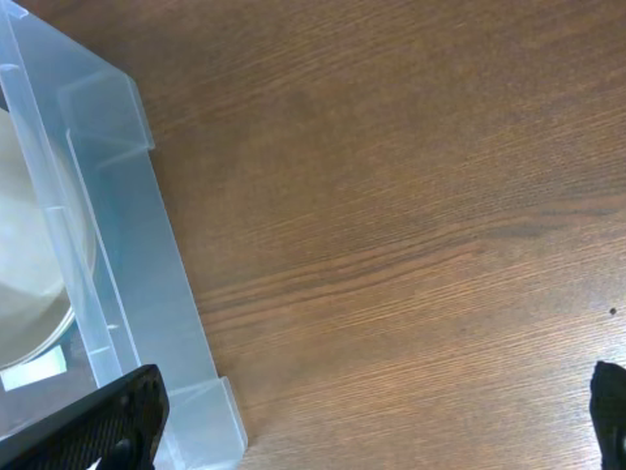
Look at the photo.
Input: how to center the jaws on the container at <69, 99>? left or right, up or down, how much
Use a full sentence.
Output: The in-plane displacement between the gripper axis and the container at <69, 99> amounts to 0.260 metres to the left and 0.026 metres up.
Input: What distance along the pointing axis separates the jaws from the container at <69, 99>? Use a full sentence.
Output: In the pointing direction, the distance still to close between the jaws and the container at <69, 99> is 0.302 metres.
